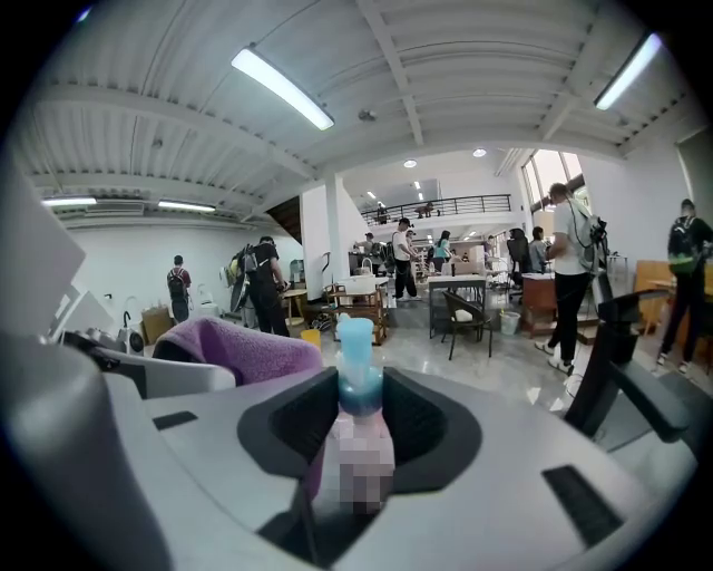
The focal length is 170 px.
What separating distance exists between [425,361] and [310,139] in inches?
125.69

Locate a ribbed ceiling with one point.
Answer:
(446, 68)

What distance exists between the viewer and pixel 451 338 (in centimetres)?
196.0

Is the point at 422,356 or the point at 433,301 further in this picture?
the point at 433,301

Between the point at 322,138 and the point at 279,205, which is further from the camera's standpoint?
the point at 279,205

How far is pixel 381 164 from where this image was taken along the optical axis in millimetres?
2338

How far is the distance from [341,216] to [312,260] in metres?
1.17

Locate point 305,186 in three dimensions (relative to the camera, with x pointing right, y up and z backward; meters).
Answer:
(-1.051, 1.910, -2.869)

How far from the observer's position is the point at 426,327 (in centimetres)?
240.7

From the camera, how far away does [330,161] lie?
2.50m

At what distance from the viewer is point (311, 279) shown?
11.092 ft

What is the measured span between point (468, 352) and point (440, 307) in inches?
31.09

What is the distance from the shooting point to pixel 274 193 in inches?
124.32

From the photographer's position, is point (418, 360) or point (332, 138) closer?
point (418, 360)

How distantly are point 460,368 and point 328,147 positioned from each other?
334.1cm

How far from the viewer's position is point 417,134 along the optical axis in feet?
5.58

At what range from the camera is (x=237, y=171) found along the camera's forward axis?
7.262 feet

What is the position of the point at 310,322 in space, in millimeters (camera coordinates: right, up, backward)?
(-872, -633, -2813)
